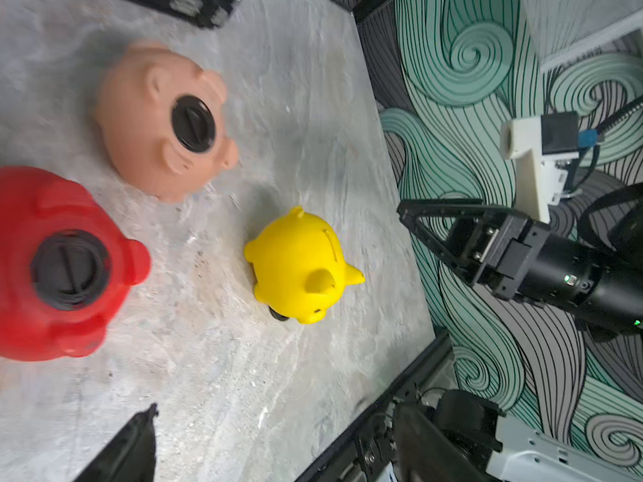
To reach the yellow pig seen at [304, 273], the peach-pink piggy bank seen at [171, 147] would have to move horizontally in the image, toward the right.
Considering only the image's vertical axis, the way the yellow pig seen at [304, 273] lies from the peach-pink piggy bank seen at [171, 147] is down.
